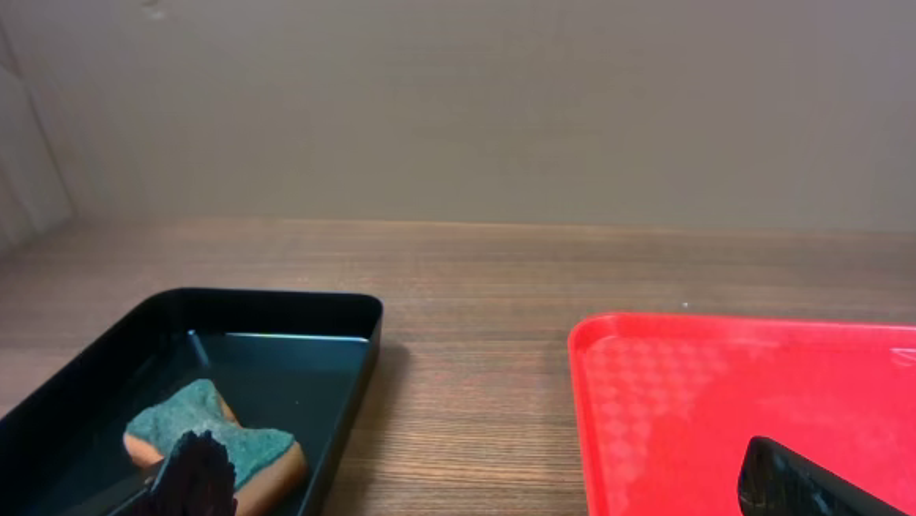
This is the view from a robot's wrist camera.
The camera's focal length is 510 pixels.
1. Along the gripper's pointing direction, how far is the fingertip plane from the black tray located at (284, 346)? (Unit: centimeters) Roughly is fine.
26 cm
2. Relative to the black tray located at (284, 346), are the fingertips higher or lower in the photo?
Lower
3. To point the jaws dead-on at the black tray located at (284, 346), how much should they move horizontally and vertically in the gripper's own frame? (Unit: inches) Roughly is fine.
Left by 6 in / down by 6 in
